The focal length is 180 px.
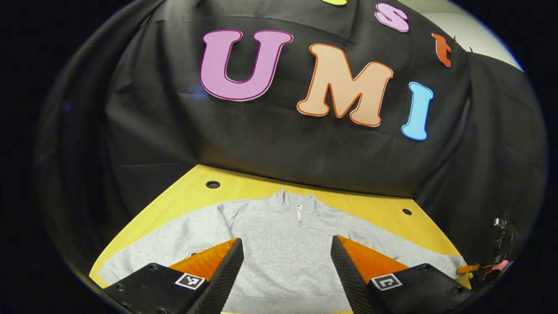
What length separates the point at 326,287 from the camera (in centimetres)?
25.8

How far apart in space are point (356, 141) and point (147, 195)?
3.035ft

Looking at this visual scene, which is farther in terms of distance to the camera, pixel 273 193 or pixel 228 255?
pixel 273 193

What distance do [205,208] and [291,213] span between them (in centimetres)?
26.6

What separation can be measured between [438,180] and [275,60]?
0.989m

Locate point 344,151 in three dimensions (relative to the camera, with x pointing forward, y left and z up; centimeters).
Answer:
(61.2, -24.1, 2.7)

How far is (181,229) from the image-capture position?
370mm

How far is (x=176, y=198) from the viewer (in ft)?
1.596

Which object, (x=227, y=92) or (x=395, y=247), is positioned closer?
(x=395, y=247)

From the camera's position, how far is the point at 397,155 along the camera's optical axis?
0.599 m

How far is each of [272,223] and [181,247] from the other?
26.4 cm

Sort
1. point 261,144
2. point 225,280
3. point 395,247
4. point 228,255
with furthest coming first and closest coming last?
point 261,144 > point 395,247 > point 228,255 > point 225,280

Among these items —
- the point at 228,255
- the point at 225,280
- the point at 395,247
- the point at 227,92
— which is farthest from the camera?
the point at 227,92

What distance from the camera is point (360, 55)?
463mm

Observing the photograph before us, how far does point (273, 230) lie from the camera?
0.438 m

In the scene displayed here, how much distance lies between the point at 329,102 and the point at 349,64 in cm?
17.7

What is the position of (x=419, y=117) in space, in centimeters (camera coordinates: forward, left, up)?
(52.9, -57.3, 19.9)

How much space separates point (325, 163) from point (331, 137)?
4.47 inches

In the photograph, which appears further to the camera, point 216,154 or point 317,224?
point 216,154

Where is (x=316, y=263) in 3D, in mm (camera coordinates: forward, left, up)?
(331, -83, -284)

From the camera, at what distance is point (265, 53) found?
47.2 cm

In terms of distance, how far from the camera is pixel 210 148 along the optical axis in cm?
65.8

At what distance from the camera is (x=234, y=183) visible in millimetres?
636
